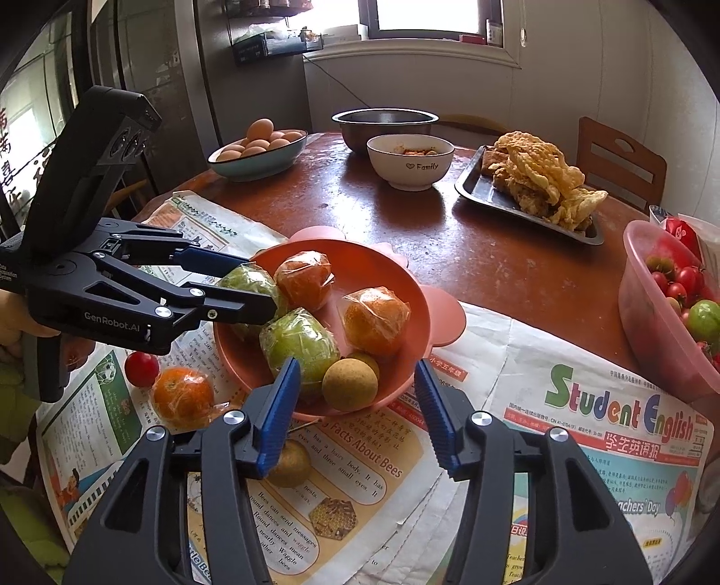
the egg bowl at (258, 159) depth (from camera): 37 cm.
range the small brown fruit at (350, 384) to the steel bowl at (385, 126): 38 cm.
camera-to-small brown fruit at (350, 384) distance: 12 cm.
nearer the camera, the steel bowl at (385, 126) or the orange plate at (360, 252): The orange plate.
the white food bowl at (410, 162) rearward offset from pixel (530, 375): 13 cm.
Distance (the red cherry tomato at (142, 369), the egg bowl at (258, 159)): 34 cm.
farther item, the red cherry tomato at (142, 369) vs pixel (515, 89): Pixel (515, 89).
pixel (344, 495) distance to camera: 12 cm.
